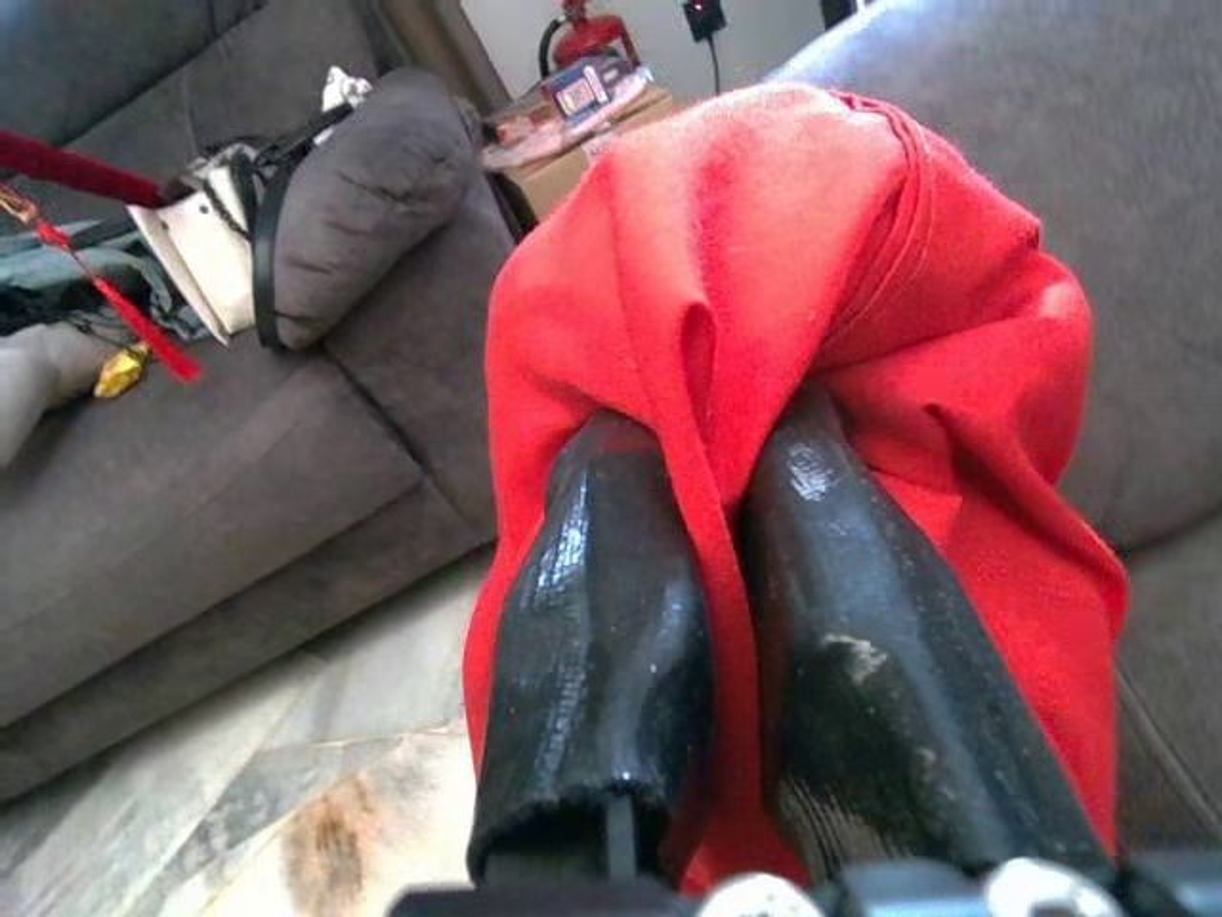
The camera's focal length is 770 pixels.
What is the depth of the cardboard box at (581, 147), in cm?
92.4
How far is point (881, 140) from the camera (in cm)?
7.9
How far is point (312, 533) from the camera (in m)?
0.861
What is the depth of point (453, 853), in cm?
75.4
